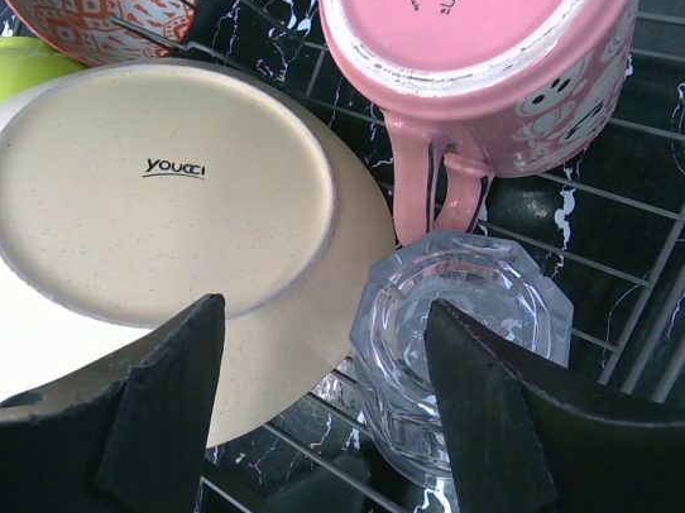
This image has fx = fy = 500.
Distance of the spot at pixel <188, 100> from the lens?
The spot at pixel <188, 100> sits about 22.1 cm away.
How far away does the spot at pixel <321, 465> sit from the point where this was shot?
Somewhere near 29.3 cm.
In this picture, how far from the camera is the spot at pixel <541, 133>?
Approximately 16.1 cm.
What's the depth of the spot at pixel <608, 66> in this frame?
It's roughly 14.1 cm from the lens.
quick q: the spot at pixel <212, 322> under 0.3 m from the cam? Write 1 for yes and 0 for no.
1
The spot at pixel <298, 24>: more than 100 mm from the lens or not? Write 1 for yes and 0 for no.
1
